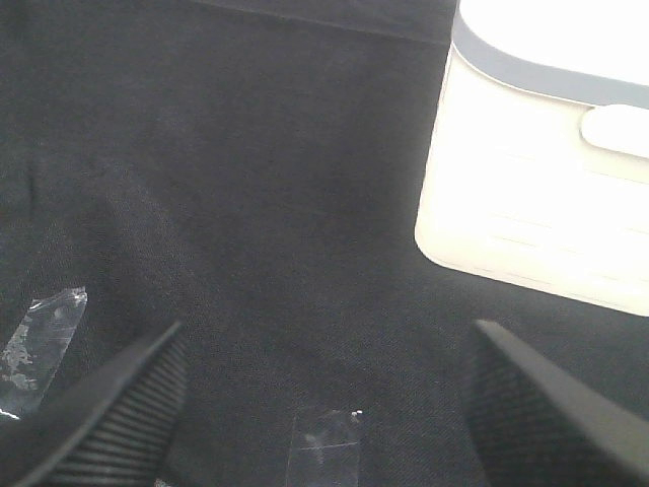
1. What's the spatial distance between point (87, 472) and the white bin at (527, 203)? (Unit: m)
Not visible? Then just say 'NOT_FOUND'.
Point (87, 472) and the white bin at (527, 203) are 0.315 m apart.
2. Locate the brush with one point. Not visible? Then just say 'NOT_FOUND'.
NOT_FOUND
